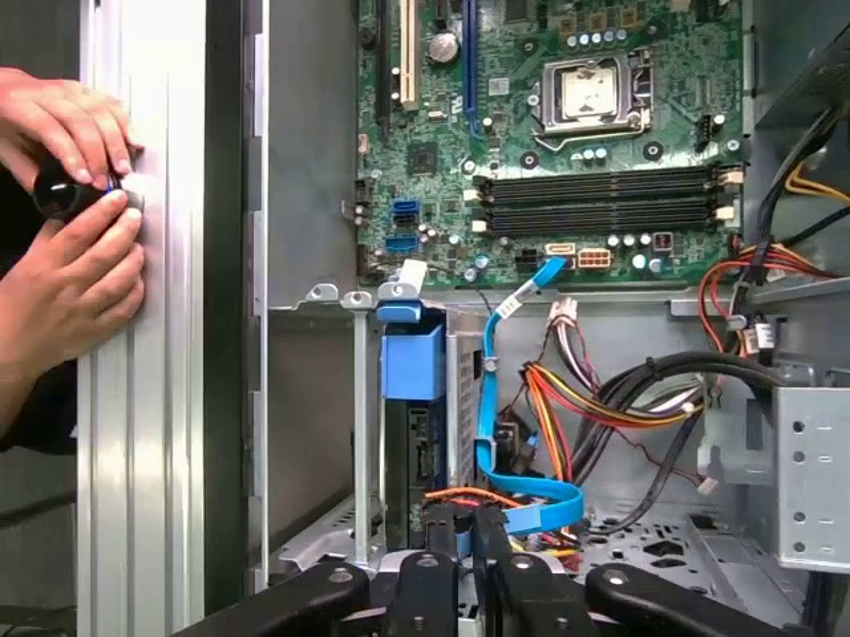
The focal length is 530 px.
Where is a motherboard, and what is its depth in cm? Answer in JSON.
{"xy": [535, 129], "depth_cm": 34.4}
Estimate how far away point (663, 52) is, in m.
0.33
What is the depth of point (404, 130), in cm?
36.3
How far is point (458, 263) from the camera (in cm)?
35.2
